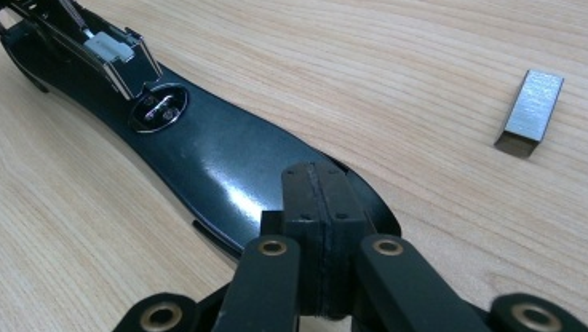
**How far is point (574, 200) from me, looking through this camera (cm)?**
12.2

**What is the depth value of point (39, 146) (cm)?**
16.5

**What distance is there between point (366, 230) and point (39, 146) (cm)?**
16.9

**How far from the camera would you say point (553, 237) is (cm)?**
11.6

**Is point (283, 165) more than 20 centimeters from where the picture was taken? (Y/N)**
N

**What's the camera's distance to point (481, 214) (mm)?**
123

